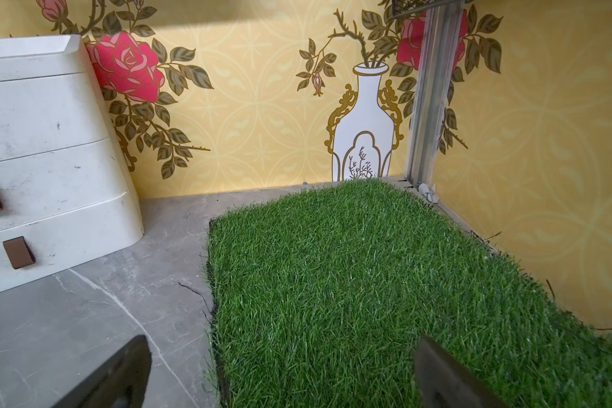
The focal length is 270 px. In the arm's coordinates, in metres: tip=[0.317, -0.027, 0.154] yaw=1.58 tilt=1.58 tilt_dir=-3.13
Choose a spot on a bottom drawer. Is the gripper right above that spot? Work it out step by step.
Bottom drawer: pixel (106, 220)
Where the gripper would land: below the picture
Offset right in the picture ~ -0.259 m
Offset up in the picture ~ 0.276 m
Picture right, in the arm's axes = (cos(yaw), sin(yaw)) = (cos(1.58), sin(1.58)) = (-0.009, 1.000)
Picture up, in the arm's axes = (-sin(yaw), cos(yaw)) = (-1.000, -0.009)
Move = offset right * picture right + offset up * picture up = -0.259 * (-0.009, 1.000) + 0.276 * (-1.000, -0.009) = (-0.274, -0.261) m
Target = tip + move = (0.317, -0.027) + (-0.274, -0.261) = (0.043, -0.288) m
Length of the move = sqrt((-0.274)**2 + (-0.261)**2) = 0.378 m
Lined up (within 0.02 m)? 0.378 >= 0.02, so no
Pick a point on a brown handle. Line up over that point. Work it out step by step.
Brown handle: pixel (16, 247)
Where the gripper would land: below the picture
Offset right in the picture ~ -0.344 m
Offset up in the picture ~ 0.218 m
Picture right, in the arm's axes = (cos(yaw), sin(yaw)) = (cos(1.58), sin(1.58)) = (-0.009, 1.000)
Picture up, in the arm's axes = (-sin(yaw), cos(yaw)) = (-1.000, -0.009)
Move = offset right * picture right + offset up * picture up = -0.344 * (-0.009, 1.000) + 0.218 * (-1.000, -0.009) = (-0.215, -0.346) m
Target = tip + move = (0.317, -0.027) + (-0.215, -0.346) = (0.102, -0.373) m
Length of the move = sqrt((-0.215)**2 + (-0.346)**2) = 0.407 m
Lined up to begin with (within 0.02 m)? 0.407 >= 0.02, so no
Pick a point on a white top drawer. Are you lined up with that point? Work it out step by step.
White top drawer: pixel (18, 118)
Where the gripper would land: below the picture
Offset right in the picture ~ -0.301 m
Offset up in the picture ~ 0.252 m
Picture right, in the arm's axes = (cos(yaw), sin(yaw)) = (cos(1.58), sin(1.58)) = (-0.009, 1.000)
Picture up, in the arm's axes = (-sin(yaw), cos(yaw)) = (-1.000, -0.009)
Move = offset right * picture right + offset up * picture up = -0.301 * (-0.009, 1.000) + 0.252 * (-1.000, -0.009) = (-0.249, -0.303) m
Target = tip + move = (0.317, -0.027) + (-0.249, -0.303) = (0.068, -0.330) m
Length of the move = sqrt((-0.249)**2 + (-0.303)**2) = 0.392 m
Lined up (within 0.02 m)? 0.392 >= 0.02, so no
